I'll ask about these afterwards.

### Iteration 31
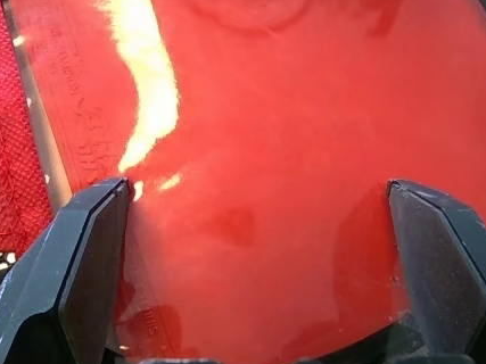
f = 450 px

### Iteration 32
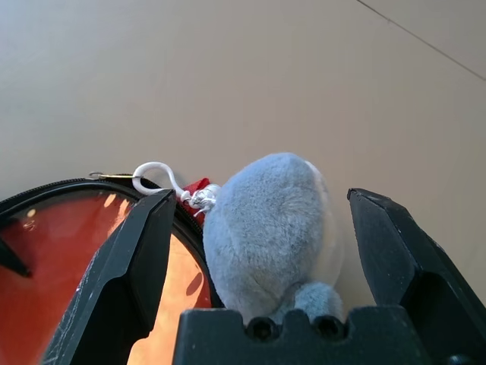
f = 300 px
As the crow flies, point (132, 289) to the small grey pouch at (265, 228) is 6.2 cm.
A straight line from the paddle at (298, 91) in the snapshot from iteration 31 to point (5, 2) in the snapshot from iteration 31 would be 9.5 cm long.
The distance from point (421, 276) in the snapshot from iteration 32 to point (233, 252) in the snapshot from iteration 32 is 6.9 cm.
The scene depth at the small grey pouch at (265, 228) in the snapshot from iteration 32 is 12.4 cm.
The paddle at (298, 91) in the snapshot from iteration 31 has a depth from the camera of 14.1 cm.
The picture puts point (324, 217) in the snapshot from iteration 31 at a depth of 13.2 cm.
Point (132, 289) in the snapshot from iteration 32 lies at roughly 7.6 cm from the camera.
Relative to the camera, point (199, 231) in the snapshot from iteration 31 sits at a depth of 12.6 cm.
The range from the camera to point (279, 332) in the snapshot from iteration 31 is 12.2 cm.
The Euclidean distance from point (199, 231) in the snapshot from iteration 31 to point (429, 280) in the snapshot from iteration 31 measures 5.9 cm.
